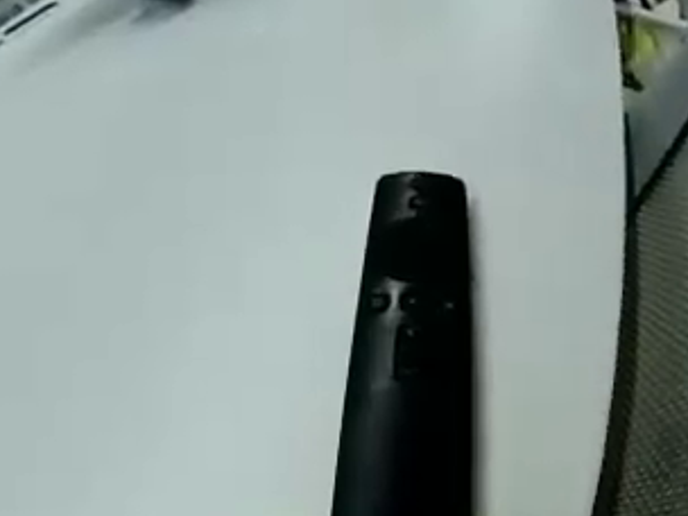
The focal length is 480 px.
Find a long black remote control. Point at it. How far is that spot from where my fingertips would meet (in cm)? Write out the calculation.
Where the fingertips would meet: at (396, 477), depth ~ 12.4 cm
Long black remote control: at (403, 510), depth ~ 10.9 cm
Ahead = object depth - fingertip depth = 10.9 - 12.4 = -1.5 cm
Right of the fingertips ~ 0.2 cm
Down from the fingertips ~ 0.3 cm
Distance = sqrt(ahead**2 + right**2 + down**2) = sqrt((-1.5)**2 + 0.2**2 + 0.3**2) = 1.5 cm
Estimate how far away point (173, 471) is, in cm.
14.0
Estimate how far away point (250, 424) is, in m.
0.151
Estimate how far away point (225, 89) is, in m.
0.285
